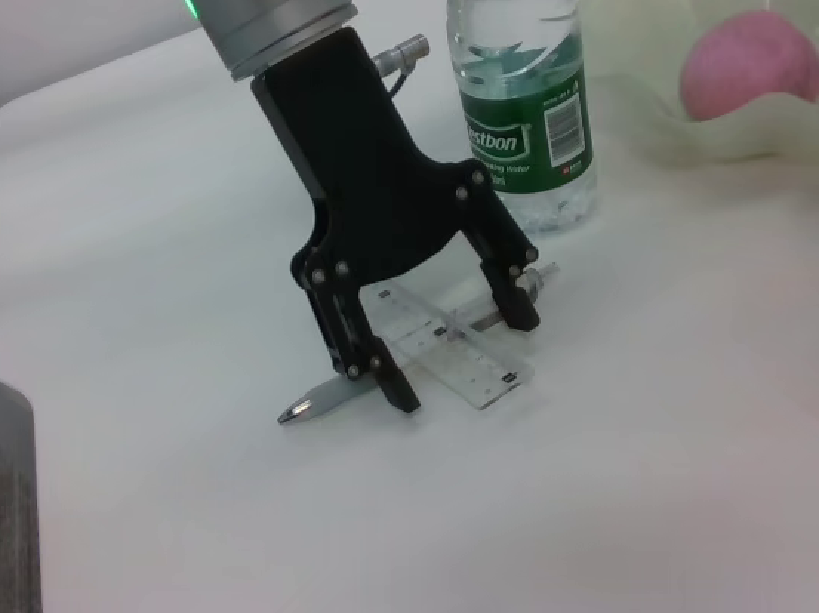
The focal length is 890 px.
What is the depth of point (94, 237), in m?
0.57
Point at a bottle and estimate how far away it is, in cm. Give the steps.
Location: (519, 80)
Edges: (454, 73), (582, 59)
Apparent size = √((582 - 454)² + (73 - 59)²) = 129 px
Real size ≈ 5.8 cm
Distance from the camera = focal length · real size / apparent size = 890 · 5.8 / 129 = 40.0 cm
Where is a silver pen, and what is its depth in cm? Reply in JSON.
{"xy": [313, 407], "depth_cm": 39.2}
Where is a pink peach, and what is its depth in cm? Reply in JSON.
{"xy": [745, 58], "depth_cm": 43.9}
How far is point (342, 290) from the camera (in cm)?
34.4
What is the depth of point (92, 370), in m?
0.46
